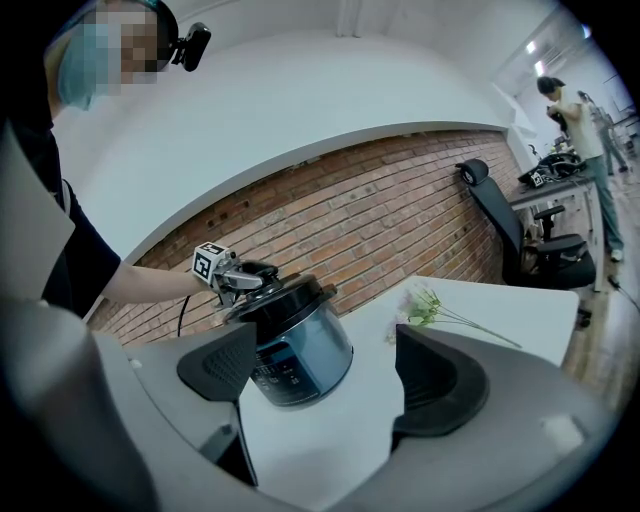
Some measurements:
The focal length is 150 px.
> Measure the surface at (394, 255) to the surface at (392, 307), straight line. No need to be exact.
Approx. 26 cm.
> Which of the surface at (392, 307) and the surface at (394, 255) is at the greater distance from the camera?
The surface at (394, 255).
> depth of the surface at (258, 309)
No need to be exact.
Approx. 24 cm.
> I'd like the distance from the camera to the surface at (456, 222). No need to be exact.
Approx. 70 cm.
